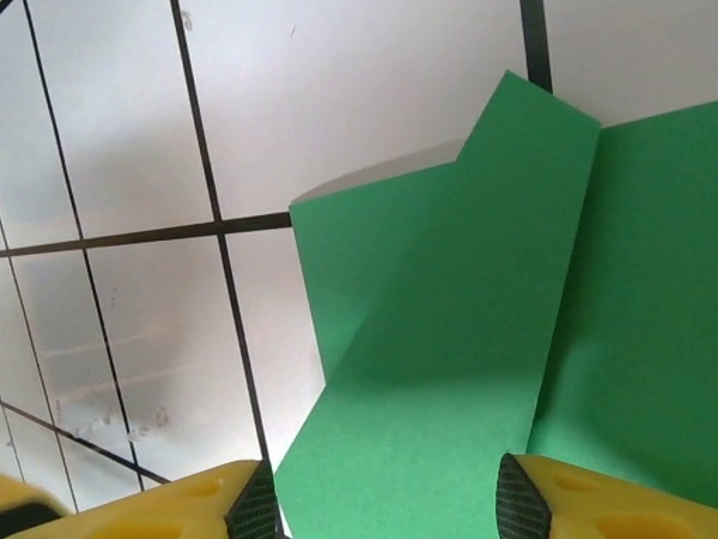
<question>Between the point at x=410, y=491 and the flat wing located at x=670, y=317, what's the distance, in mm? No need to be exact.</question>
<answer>63</answer>
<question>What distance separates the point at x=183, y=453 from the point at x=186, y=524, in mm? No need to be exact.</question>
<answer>154</answer>
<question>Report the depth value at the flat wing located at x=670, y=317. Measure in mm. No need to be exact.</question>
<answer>85</answer>
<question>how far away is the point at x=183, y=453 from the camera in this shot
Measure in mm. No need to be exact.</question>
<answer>210</answer>
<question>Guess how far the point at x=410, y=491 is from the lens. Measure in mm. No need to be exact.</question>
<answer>115</answer>
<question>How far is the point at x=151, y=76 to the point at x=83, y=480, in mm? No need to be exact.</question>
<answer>234</answer>
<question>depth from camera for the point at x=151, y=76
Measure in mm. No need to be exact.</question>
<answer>168</answer>
